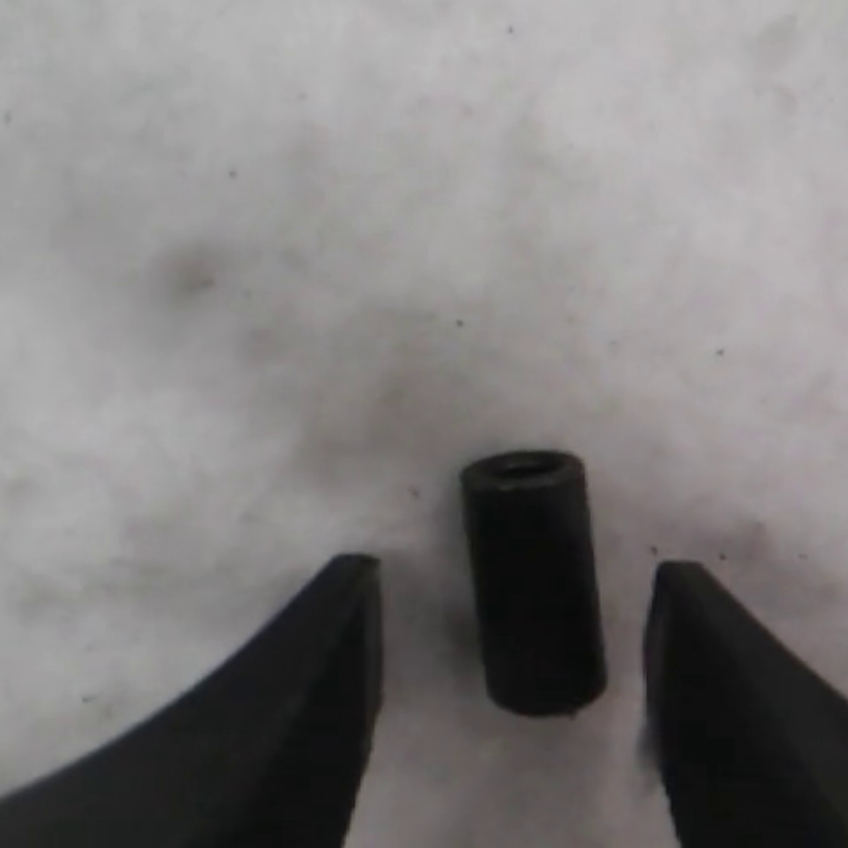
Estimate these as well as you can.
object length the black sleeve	3.5 cm
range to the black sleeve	11.3 cm
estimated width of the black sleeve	1.6 cm
